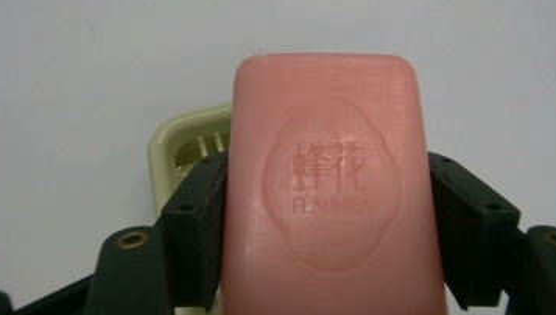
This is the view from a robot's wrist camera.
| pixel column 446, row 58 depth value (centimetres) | 23.0 |
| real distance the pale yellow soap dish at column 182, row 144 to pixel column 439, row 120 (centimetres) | 15.4 |
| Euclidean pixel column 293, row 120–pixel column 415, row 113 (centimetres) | 2.8 |
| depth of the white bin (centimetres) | not found |
